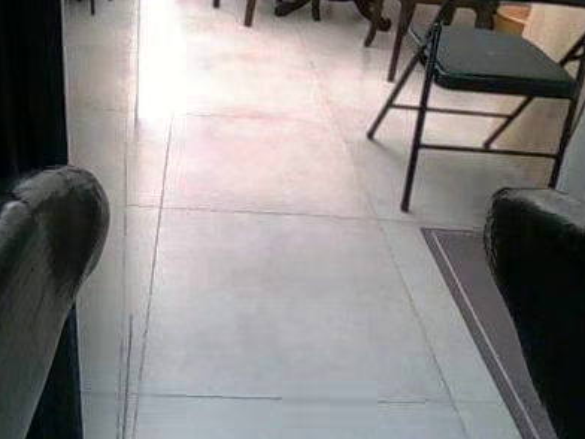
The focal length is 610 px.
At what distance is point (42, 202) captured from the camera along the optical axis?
0.08 meters

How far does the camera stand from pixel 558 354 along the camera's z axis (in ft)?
0.30

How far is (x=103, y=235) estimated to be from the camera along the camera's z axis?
104mm

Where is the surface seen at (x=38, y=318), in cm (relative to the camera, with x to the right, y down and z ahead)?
(-3.2, 1.2, 7.4)

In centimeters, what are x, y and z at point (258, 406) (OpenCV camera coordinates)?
(-5.8, 30.5, 102.0)

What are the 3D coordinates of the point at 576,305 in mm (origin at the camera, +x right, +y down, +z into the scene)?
(37, 11, 85)

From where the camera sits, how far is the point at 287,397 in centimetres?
103.9

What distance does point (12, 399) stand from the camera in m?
0.07

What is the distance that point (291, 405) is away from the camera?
103.2 centimetres

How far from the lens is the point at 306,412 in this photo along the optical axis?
3.366 feet

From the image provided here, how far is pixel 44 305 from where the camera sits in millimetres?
75

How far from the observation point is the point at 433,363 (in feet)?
3.75

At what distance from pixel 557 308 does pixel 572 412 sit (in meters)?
0.01
